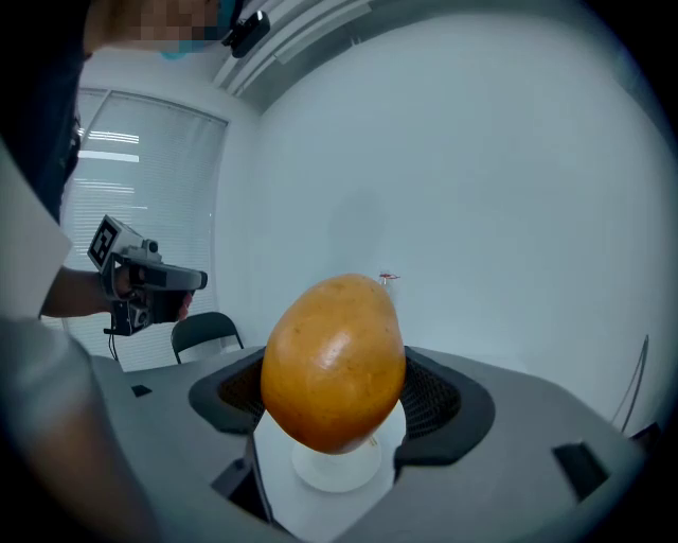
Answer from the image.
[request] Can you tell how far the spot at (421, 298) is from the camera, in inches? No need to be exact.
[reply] 22 inches
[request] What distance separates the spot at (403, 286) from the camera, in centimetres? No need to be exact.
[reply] 58 centimetres
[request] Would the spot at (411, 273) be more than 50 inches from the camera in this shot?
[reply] no
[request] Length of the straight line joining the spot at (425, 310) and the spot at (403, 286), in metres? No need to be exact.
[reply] 0.12 metres
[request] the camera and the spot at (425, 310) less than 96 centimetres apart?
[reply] yes
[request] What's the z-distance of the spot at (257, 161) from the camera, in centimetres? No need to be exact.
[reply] 111 centimetres
